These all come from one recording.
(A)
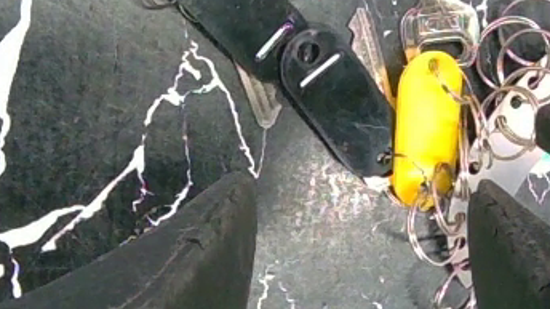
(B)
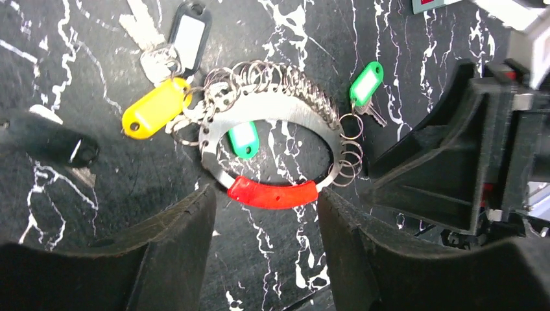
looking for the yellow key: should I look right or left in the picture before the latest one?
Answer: Right
